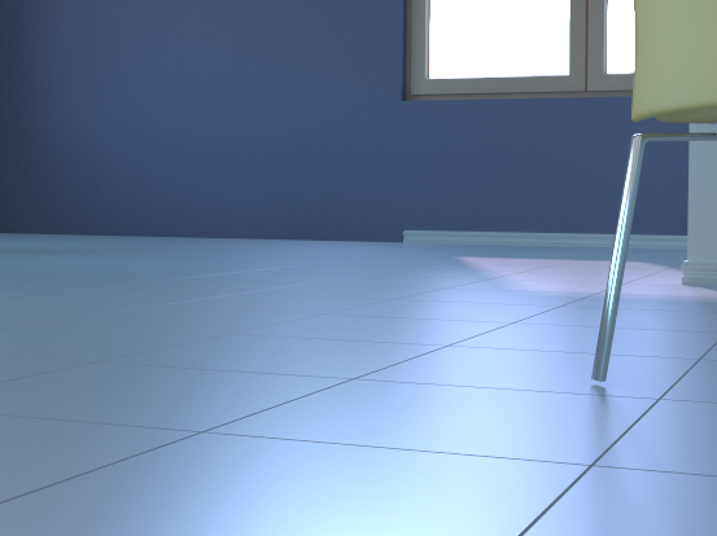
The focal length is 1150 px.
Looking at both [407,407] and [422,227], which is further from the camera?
[422,227]

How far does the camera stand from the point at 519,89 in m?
5.53

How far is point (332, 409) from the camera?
1.26m

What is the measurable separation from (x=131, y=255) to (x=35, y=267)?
73cm

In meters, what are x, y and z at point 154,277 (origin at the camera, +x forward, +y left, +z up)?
(3.27, 0.56, -0.03)

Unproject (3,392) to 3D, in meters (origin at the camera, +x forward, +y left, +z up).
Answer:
(1.39, 0.41, -0.14)

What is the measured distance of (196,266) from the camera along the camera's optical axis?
150 inches

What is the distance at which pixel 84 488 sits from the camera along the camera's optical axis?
3.07ft

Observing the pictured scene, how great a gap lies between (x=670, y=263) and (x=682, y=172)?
49.9 inches

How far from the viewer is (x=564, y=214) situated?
543cm

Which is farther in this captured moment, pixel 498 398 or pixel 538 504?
pixel 498 398

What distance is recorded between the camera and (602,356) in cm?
141

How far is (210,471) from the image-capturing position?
0.99 metres

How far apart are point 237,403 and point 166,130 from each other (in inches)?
204

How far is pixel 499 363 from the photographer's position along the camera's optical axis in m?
1.61

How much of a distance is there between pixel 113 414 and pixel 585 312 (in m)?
1.28

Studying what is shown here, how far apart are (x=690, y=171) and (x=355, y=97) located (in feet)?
9.86

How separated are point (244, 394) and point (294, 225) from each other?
4683 millimetres

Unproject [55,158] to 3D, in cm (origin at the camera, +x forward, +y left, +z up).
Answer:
(663, 169, 62)

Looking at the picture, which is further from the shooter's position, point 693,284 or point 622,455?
point 693,284

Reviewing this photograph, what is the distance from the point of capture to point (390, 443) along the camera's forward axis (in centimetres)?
109

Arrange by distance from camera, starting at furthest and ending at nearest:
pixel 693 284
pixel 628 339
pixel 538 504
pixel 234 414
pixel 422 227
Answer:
pixel 422 227
pixel 693 284
pixel 628 339
pixel 234 414
pixel 538 504

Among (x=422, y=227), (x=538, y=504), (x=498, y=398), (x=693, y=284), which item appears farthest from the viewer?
(x=422, y=227)
